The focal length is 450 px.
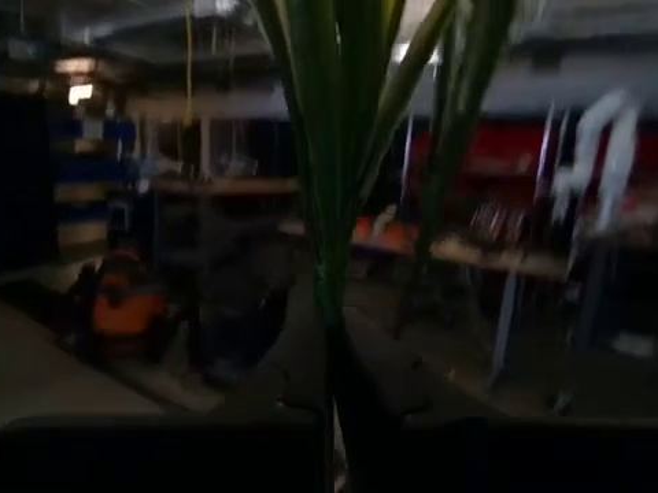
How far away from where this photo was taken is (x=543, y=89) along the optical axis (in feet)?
11.215

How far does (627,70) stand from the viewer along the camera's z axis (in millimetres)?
3121

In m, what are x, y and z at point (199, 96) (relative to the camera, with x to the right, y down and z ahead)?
(-1.396, -1.609, 4.667)

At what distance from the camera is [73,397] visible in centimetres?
217.8

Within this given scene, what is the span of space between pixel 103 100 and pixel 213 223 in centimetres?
248.5

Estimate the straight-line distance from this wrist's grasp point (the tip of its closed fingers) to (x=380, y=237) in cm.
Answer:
277.3

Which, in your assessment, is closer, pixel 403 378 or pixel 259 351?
pixel 403 378

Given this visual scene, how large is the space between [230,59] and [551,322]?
390.0cm

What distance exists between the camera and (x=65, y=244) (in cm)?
447.6

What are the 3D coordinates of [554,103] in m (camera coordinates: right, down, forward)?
(1.640, -1.048, 3.376)

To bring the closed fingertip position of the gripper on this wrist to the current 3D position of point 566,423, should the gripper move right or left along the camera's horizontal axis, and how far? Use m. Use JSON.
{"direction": "right", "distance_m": 0.018}

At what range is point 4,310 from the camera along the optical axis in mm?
3222

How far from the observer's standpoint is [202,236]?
11.120 feet

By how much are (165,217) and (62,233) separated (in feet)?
5.714

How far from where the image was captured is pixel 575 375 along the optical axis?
2.817 metres

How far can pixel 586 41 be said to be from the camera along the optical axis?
3250 millimetres

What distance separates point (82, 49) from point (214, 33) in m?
1.474

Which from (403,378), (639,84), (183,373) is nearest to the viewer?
(403,378)

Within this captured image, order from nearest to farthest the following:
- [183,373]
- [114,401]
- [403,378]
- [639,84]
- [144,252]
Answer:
[403,378]
[114,401]
[183,373]
[639,84]
[144,252]

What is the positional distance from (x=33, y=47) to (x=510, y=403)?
5.210m

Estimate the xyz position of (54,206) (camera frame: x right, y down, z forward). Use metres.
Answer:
(-2.837, -0.418, 4.343)

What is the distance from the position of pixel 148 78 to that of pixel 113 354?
336.8 cm

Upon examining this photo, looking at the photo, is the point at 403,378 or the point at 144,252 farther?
the point at 144,252

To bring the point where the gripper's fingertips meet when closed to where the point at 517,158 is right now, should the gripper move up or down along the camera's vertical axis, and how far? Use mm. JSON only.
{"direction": "up", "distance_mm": 696}

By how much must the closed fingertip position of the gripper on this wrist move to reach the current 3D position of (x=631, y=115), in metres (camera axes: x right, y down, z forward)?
(1.295, -0.584, 1.901)

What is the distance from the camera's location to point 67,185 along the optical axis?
445.9cm

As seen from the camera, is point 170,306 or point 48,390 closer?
point 48,390
